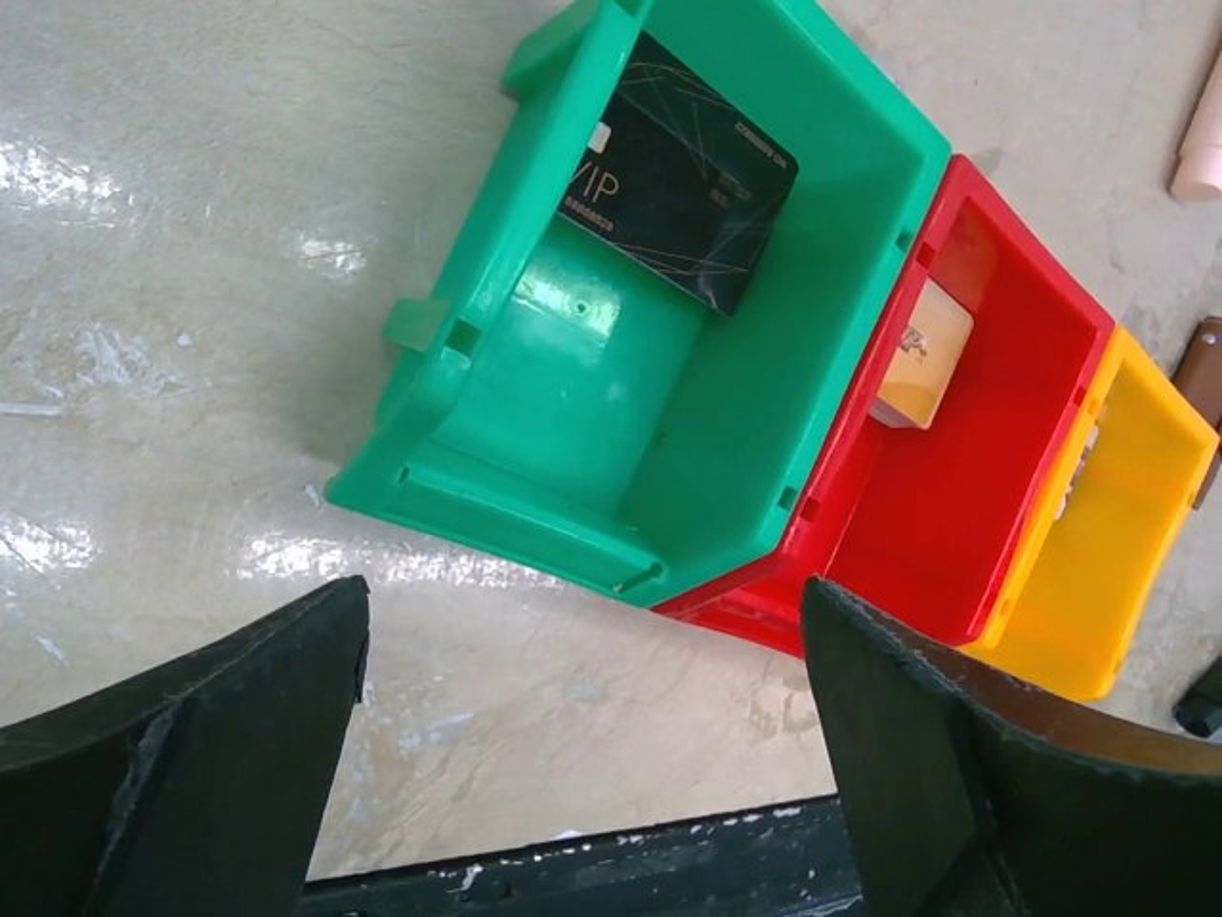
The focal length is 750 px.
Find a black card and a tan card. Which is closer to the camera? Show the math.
Black card: at (673, 174), depth ~ 23.8 cm
Tan card: at (921, 356), depth ~ 31.0 cm
Compare the depths: 23.8 < 31.0
Closer to the camera: black card
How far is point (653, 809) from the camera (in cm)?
33.6
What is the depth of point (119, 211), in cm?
19.8
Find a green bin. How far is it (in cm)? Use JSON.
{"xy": [575, 363], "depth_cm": 26.5}
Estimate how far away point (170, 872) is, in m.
0.081
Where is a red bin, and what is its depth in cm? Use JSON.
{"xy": [955, 514], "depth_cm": 30.6}
